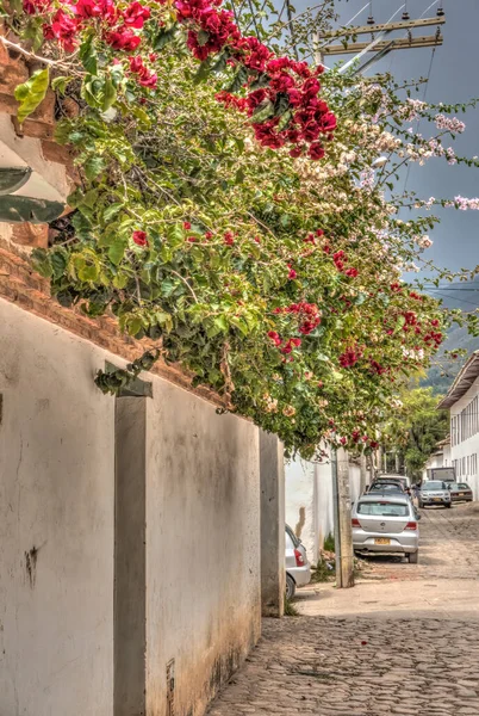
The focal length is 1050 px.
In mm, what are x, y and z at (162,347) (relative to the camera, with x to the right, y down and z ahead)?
(-489, -64, 6660)

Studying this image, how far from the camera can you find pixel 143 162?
18.1 ft

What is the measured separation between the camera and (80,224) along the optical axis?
4.42 meters

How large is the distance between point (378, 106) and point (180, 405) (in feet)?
9.60

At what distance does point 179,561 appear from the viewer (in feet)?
26.4

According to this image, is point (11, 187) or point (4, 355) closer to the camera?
point (11, 187)

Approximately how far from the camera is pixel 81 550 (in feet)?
18.3

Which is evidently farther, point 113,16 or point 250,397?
point 250,397

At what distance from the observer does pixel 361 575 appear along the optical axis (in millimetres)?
21406

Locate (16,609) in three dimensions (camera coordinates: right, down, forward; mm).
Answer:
(-972, 1091, 4555)

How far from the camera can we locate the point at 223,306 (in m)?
4.90

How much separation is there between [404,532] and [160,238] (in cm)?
2024

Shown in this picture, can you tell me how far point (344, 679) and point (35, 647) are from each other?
6134 millimetres

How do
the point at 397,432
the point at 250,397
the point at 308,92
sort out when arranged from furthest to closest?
the point at 397,432, the point at 250,397, the point at 308,92

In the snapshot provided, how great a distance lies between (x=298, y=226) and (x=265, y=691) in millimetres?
4478

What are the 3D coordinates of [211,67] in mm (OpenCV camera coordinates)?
(-111, -1145, 4133)

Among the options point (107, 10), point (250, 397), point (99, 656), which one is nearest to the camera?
point (107, 10)

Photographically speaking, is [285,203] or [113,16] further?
[285,203]

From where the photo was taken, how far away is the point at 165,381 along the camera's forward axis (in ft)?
26.2

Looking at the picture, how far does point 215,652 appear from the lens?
31.0 feet

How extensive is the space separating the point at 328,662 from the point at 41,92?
9298 mm

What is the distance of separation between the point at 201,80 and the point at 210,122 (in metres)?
1.47

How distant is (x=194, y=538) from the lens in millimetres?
8742
